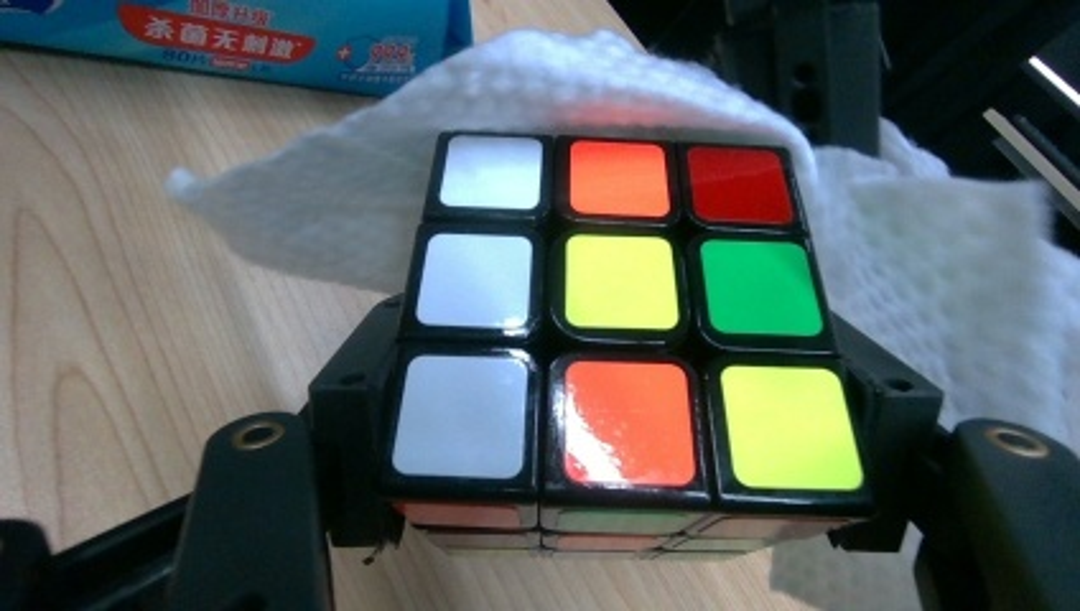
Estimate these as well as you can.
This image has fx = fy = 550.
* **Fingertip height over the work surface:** 8 centimetres
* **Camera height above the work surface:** 16 centimetres
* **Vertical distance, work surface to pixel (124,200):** 0 centimetres
